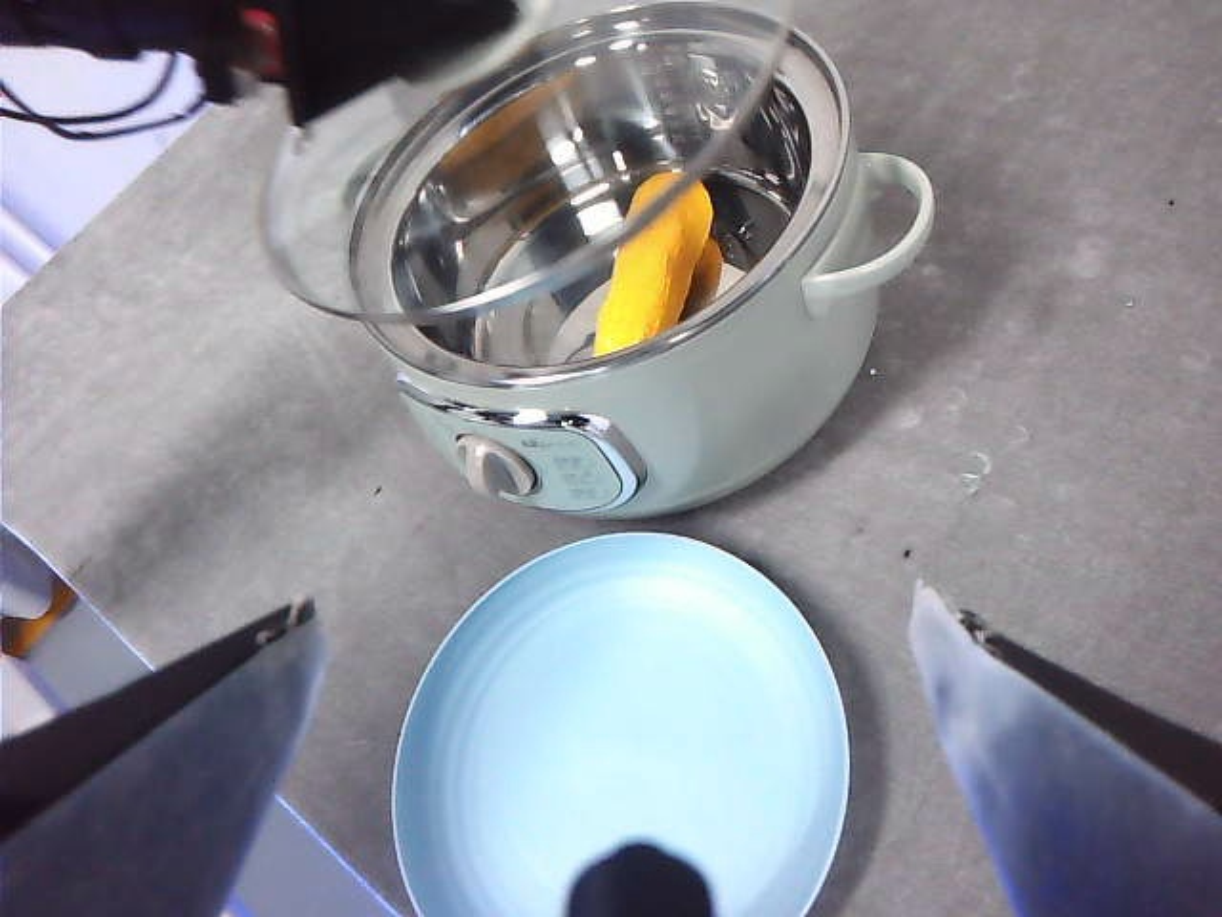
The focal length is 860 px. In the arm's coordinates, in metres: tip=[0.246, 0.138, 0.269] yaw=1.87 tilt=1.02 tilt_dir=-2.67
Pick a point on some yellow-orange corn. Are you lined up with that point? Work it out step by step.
Yellow-orange corn: at (650, 268)
Going straight down, the gripper lands at: (787, 898)
Gap right in the picture ~ -0.032 m
Gap up in the picture ~ 0.261 m
Picture right, in the arm's axes = (cos(yaw), sin(yaw)) = (cos(1.87), sin(1.87)) = (-0.295, 0.956)
Picture up, in the arm's axes = (-sin(yaw), cos(yaw)) = (-0.956, -0.295)
Move = gap right * picture right + gap up * picture up = -0.032 * (-0.295, 0.956) + 0.261 * (-0.956, -0.295) = (-0.240, -0.108) m
New position = tip + move = (0.246, 0.138) + (-0.240, -0.108) = (0.006, 0.030) m
Distance to move = sqrt((-0.240)**2 + (-0.108)**2) = 0.263 m
Lined up (within 0.02 m)? 0.263 >= 0.02, so no
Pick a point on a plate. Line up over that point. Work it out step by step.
Plate: at (621, 734)
Going straight down, the gripper lands at: (787, 898)
Gap right in the picture ~ -0.068 m
Gap up in the picture ~ 0.068 m
Picture right, in the arm's axes = (cos(yaw), sin(yaw)) = (cos(1.87), sin(1.87)) = (-0.295, 0.956)
Picture up, in the arm's axes = (-sin(yaw), cos(yaw)) = (-0.956, -0.295)
Move = gap right * picture right + gap up * picture up = -0.068 * (-0.295, 0.956) + 0.068 * (-0.956, -0.295) = (-0.045, -0.085) m
New position = tip + move = (0.246, 0.138) + (-0.045, -0.085) = (0.201, 0.053) m
Distance to move = sqrt((-0.045)**2 + (-0.085)**2) = 0.096 m
Lined up to begin with (within 0.02 m)? 0.096 >= 0.02, so no
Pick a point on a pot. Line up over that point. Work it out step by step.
Pot: at (688, 383)
Going straight down, the gripper lands at: (787, 898)
Gap right in the picture ~ -0.012 m
Gap up in the picture ~ 0.166 m
Picture right, in the arm's axes = (cos(yaw), sin(yaw)) = (cos(1.87), sin(1.87)) = (-0.295, 0.956)
Picture up, in the arm's axes = (-sin(yaw), cos(yaw)) = (-0.956, -0.295)
Move = gap right * picture right + gap up * picture up = -0.012 * (-0.295, 0.956) + 0.166 * (-0.956, -0.295) = (-0.155, -0.060) m
New position = tip + move = (0.246, 0.138) + (-0.155, -0.060) = (0.091, 0.078) m
Distance to move = sqrt((-0.155)**2 + (-0.060)**2) = 0.166 m
Lined up to begin with (within 0.02 m)? 0.166 >= 0.02, so no
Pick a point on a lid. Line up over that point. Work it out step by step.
Lid: at (384, 191)
Going straight down, the gripper lands at: (787, 898)
Gap right in the picture ~ -0.157 m
Gap up in the picture ~ 0.304 m
Picture right, in the arm's axes = (cos(yaw), sin(yaw)) = (cos(1.87), sin(1.87)) = (-0.295, 0.956)
Picture up, in the arm's axes = (-sin(yaw), cos(yaw)) = (-0.956, -0.295)
Move = gap right * picture right + gap up * picture up = -0.157 * (-0.295, 0.956) + 0.304 * (-0.956, -0.295) = (-0.244, -0.240) m
New position = tip + move = (0.246, 0.138) + (-0.244, -0.240) = (0.002, -0.102) m
Distance to move = sqrt((-0.244)**2 + (-0.240)**2) = 0.342 m
Lined up to begin with (within 0.02 m)? 0.342 >= 0.02, so no
